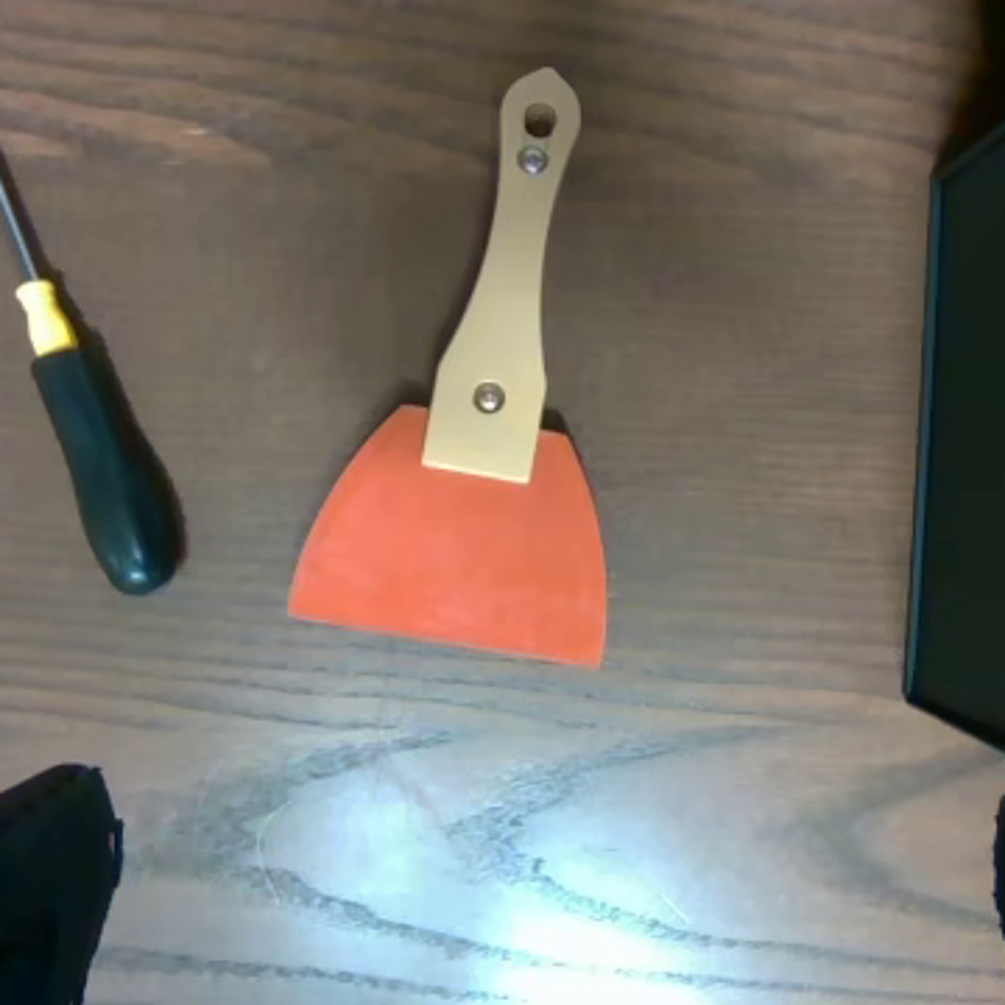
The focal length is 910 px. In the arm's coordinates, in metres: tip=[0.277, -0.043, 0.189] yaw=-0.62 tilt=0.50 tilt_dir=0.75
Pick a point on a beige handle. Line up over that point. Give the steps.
Beige handle: pixel (489, 389)
Where the gripper would land: (495, 630)
Gap right in the picture ≈ -0.003 m
Gap up in the picture ≈ 0.074 m
Picture right, in the arm's axes = (cos(yaw), sin(yaw)) = (cos(-0.62), sin(-0.62)) = (0.814, -0.581)
Picture up, in the arm's axes = (-sin(yaw), cos(yaw)) = (0.581, 0.814)
Move = gap right × picture right + gap up × picture up = -0.003 × (0.814, -0.581) + 0.074 × (0.581, 0.814) = (0.041, 0.062) m
New position = tip + move = (0.277, -0.043) + (0.041, 0.062) = (0.318, 0.019) m
Length of the move = √(0.041² + 0.062²) = 0.074 m
Lined up before the move (within 0.02 m)? 0.074 ≥ 0.02, so no
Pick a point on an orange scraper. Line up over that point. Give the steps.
Orange scraper: pixel (453, 556)
Where the gripper would land: (495, 630)
Gap right in the picture ≈ -0.013 m
Gap up in the picture ≈ 0.023 m
Picture right, in the arm's axes = (cos(yaw), sin(yaw)) = (cos(-0.62), sin(-0.62)) = (0.814, -0.581)
Picture up, in the arm's axes = (-sin(yaw), cos(yaw)) = (0.581, 0.814)
Move = gap right × picture right + gap up × picture up = -0.013 × (0.814, -0.581) + 0.023 × (0.581, 0.814) = (0.003, 0.026) m
New position = tip + move = (0.277, -0.043) + (0.003, 0.026) = (0.280, -0.017) m
Length of the move = √(0.003² + 0.026²) = 0.026 m
Lined up before the move (within 0.02 m)? 0.026 ≥ 0.02, so no
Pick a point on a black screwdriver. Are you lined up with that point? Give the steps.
Black screwdriver: pixel (129, 517)
Where the gripper would land: (495, 630)
Gap right in the picture ≈ -0.108 m
Gap up in the picture ≈ 0.034 m
Picture right, in the arm's axes = (cos(yaw), sin(yaw)) = (cos(-0.62), sin(-0.62)) = (0.814, -0.581)
Picture up, in the arm's axes = (-sin(yaw), cos(yaw)) = (0.581, 0.814)
Move = gap right × picture right + gap up × picture up = -0.108 × (0.814, -0.581) + 0.034 × (0.581, 0.814) = (-0.068, 0.090) m
New position = tip + move = (0.277, -0.043) + (-0.068, 0.090) = (0.209, 0.047) m
Length of the move = √((-0.068)² + 0.090²) = 0.113 m
Lined up (within 0.02 m)? 0.113 ≥ 0.02, so no
